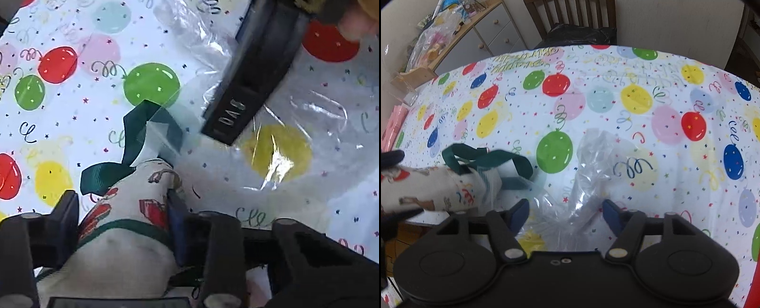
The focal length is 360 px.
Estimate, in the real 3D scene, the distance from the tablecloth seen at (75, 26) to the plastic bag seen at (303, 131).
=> About 9.1 inches, straight-line.
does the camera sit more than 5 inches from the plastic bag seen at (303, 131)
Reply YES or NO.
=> YES
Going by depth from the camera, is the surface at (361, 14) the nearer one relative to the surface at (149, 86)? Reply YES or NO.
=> YES
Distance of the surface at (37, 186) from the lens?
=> That's 11.7 inches.
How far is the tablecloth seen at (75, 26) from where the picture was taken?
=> 12.5 inches.
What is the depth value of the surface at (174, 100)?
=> About 10.9 inches.
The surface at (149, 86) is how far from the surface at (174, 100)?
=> It comes to 1.0 inches.
